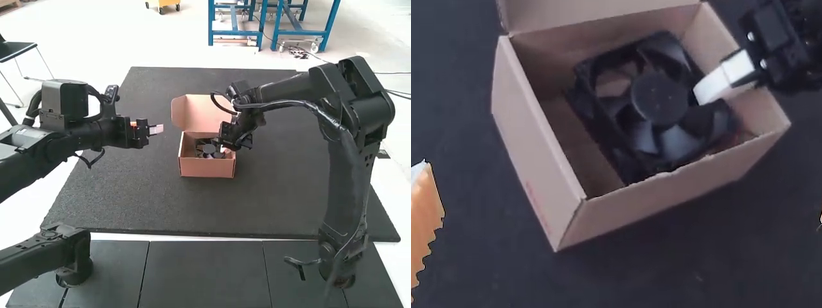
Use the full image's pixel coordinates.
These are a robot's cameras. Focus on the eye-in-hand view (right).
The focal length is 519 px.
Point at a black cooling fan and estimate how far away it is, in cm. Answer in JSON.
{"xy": [650, 105], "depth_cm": 35.1}
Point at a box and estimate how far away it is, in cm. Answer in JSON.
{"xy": [558, 169], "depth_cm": 28.7}
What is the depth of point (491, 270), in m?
0.322
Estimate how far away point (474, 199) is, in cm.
35.0
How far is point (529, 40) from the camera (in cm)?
34.7
